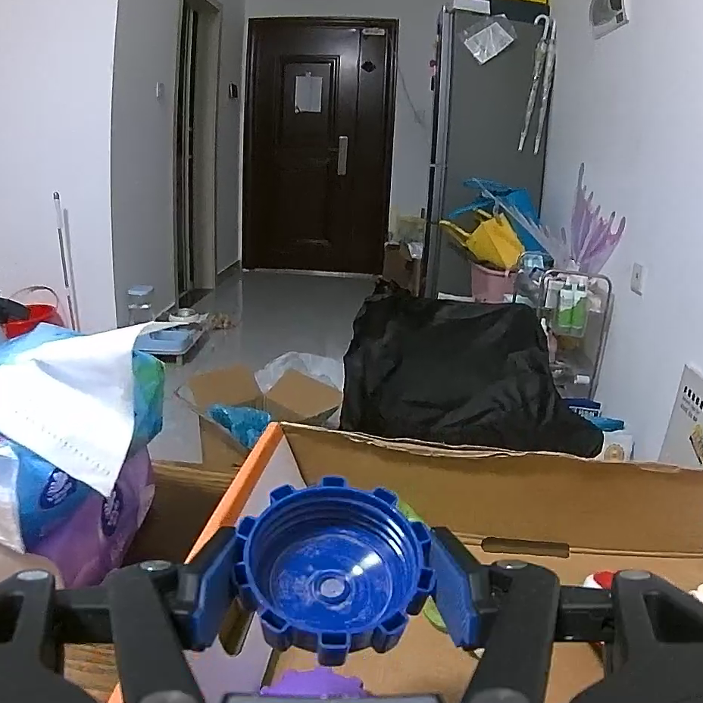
<question>is the blue cap at column 332, row 567 less than 9 cm across
Return a boolean.</question>
<answer>True</answer>
<question>To move the blue cap at column 332, row 567 onto the spot where the cardboard box at column 298, row 397 is, which way and how far in camera left/right, up/down and forward/back?</question>
<answer>Left by 11.3 cm, up by 5.8 cm, forward by 156.9 cm.</answer>
